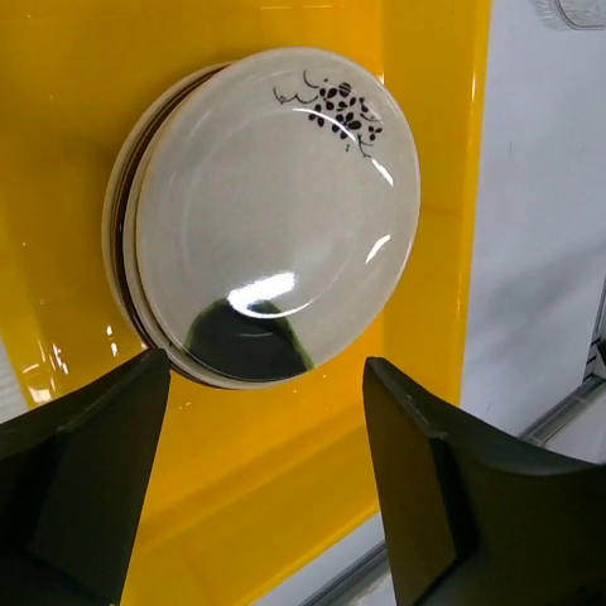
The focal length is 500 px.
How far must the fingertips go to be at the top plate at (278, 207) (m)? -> 0.107
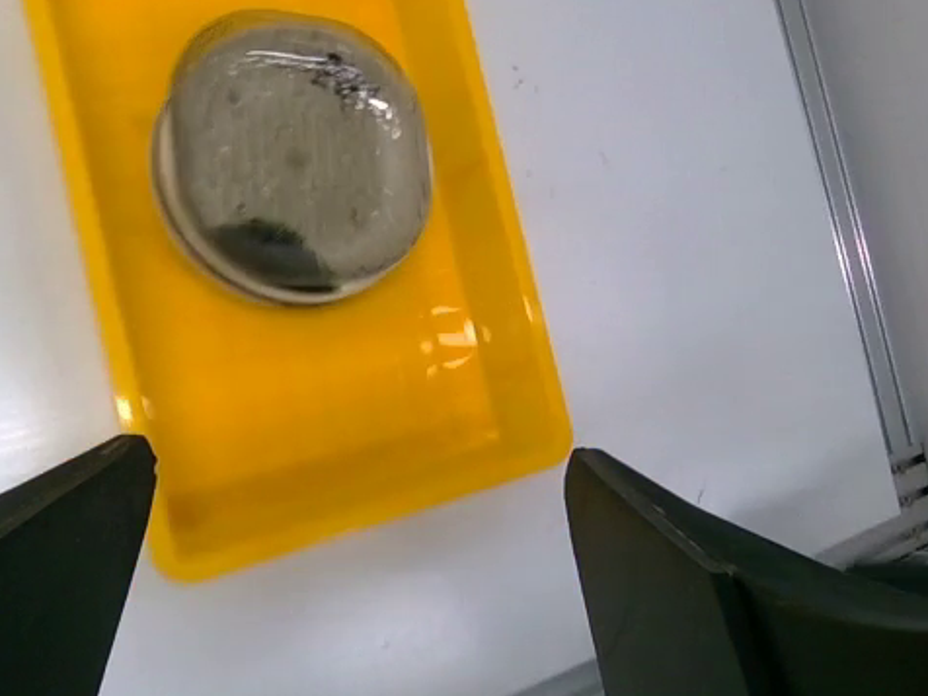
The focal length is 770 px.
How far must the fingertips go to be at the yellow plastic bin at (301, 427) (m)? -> 0.303
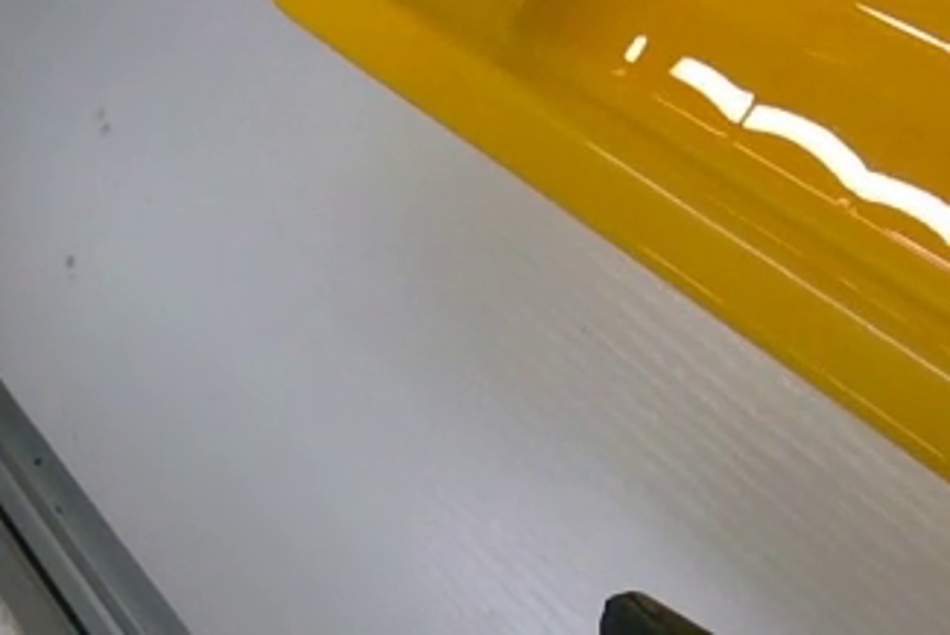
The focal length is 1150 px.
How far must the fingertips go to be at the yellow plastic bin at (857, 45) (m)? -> 0.141
